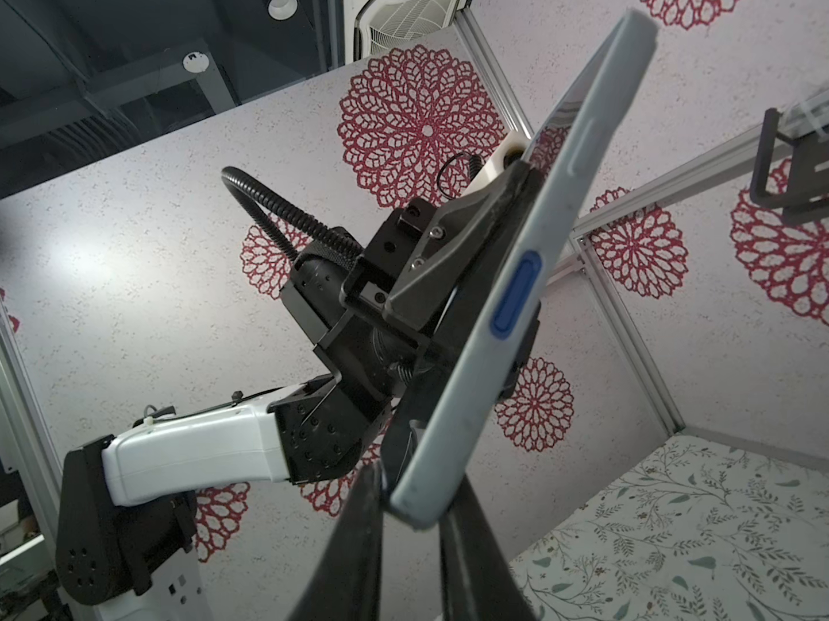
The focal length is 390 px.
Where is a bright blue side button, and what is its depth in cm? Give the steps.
Position in the image: (511, 306)
Endpoints: (496, 337), (536, 253)
Apparent span = sqrt((536 - 496)^2 + (337 - 253)^2) = 93 px
Actual span ≈ 2.1 cm
Depth = focal length * actual span / apparent span = 390 * 2.1 / 93 = 8.8 cm
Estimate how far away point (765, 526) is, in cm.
48.6
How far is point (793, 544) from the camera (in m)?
0.45
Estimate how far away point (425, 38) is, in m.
0.88
